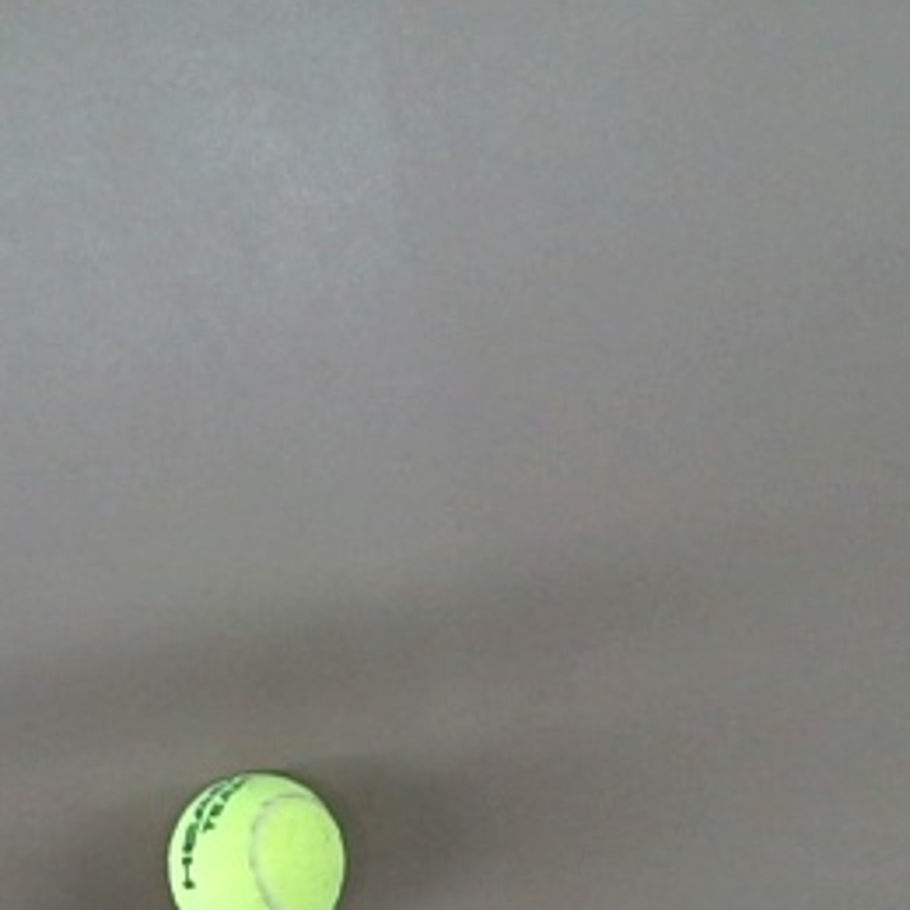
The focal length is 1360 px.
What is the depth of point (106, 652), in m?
0.517
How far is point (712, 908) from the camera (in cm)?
54.3
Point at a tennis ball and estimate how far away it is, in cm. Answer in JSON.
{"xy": [260, 859], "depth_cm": 47.9}
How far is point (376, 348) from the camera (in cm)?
49.6
